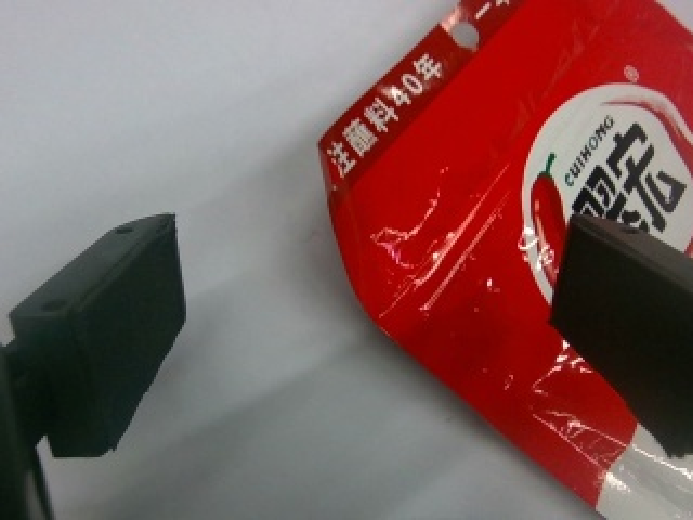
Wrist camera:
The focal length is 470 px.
Ranking pixel (484, 486) and pixel (618, 256) by depth, the farther comes out as pixel (484, 486).
Looking at pixel (639, 341) and pixel (40, 202), the camera sits closer to pixel (639, 341).
Along the camera's viewing axis, pixel (468, 59) is 12.7 cm out.
The photo places pixel (367, 369) at a depth of 11.2 cm.
